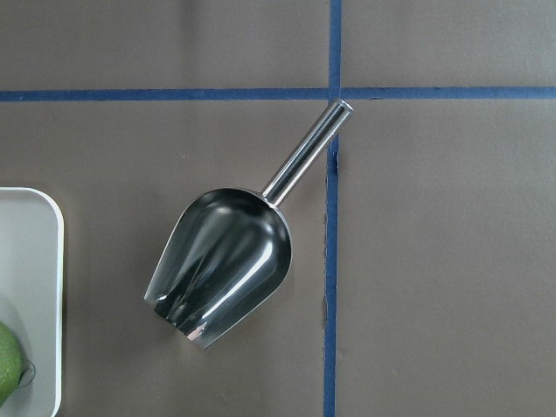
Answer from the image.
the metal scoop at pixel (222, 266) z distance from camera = 337 mm
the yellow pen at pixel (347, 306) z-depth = not in the image
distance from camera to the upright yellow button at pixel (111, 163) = upright yellow button not found
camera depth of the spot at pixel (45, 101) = 376 mm
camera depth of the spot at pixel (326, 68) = 357 mm
